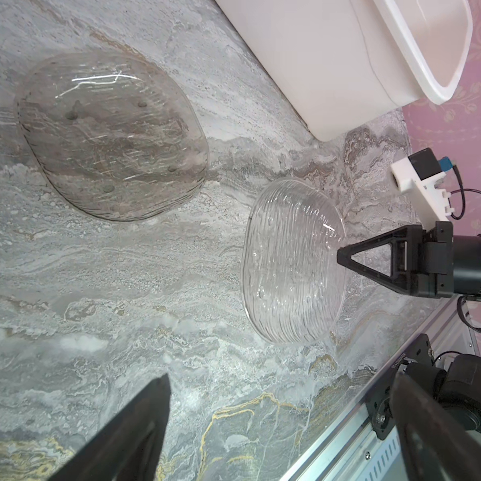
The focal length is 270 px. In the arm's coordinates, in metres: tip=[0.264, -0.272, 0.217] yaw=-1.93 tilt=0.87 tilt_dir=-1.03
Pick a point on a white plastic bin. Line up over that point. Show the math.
White plastic bin: at (354, 57)
Spot straight below the gripper: (149, 325)
Offset right in the image ≈ 0.159 m
Offset up in the image ≈ 0.264 m
Image right, in the arm's axes = (cos(yaw), sin(yaw)) = (cos(-1.93), sin(-1.93)) = (-0.352, -0.936)
Image up, in the arm's axes = (-sin(yaw), cos(yaw)) = (0.936, -0.352)
Move = offset right × image right + offset up × image up = 0.159 × (-0.352, -0.936) + 0.264 × (0.936, -0.352) = (0.191, -0.242) m
Target = tip + move = (0.264, -0.272) + (0.191, -0.242) = (0.455, -0.514) m
Length of the move = √(0.191² + (-0.242)²) = 0.308 m
Already lined up (within 0.02 m)? 0.308 ≥ 0.02, so no
